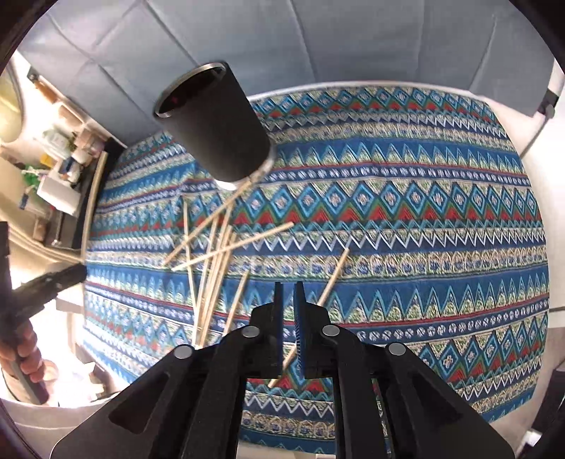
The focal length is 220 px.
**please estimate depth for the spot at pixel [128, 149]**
I'd estimate 52.5 cm.

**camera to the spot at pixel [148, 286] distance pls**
Looks like 33.4 cm.

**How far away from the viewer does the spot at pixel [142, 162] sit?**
46.3 cm from the camera.

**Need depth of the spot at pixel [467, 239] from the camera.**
Roughly 22.0 cm from the viewpoint.

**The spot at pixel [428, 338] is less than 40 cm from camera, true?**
yes

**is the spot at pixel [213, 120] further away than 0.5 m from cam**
no

